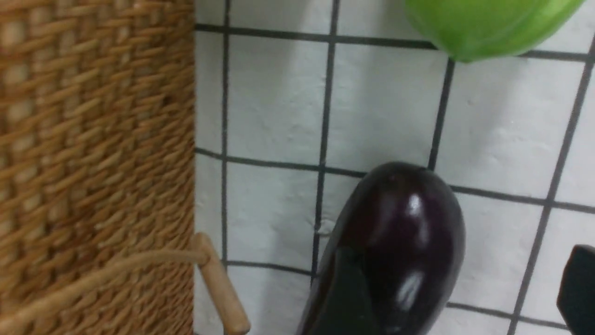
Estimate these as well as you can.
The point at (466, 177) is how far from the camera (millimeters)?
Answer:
It's about 148mm away.
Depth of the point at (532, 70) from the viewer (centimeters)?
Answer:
I'd say 13cm.
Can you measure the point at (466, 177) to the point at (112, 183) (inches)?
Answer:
Just about 5in.
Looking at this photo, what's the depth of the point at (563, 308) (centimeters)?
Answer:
It's roughly 10cm from the lens.
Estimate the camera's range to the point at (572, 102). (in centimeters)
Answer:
Maybe 13cm.
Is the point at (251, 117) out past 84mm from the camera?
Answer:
yes
